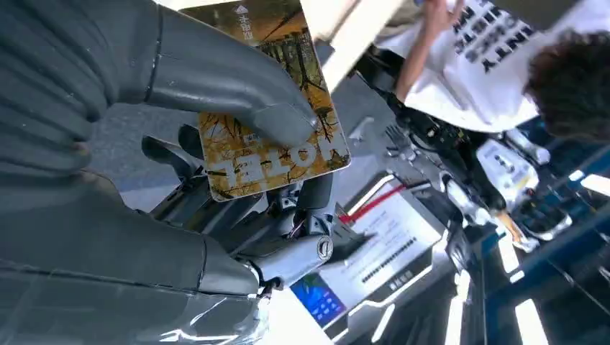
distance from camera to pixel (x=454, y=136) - 196 cm
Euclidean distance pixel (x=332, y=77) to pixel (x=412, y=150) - 156 cm
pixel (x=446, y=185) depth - 186 cm
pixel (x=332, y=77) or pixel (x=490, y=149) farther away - pixel (x=490, y=149)
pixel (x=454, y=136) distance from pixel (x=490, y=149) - 22 cm
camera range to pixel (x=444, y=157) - 196 cm
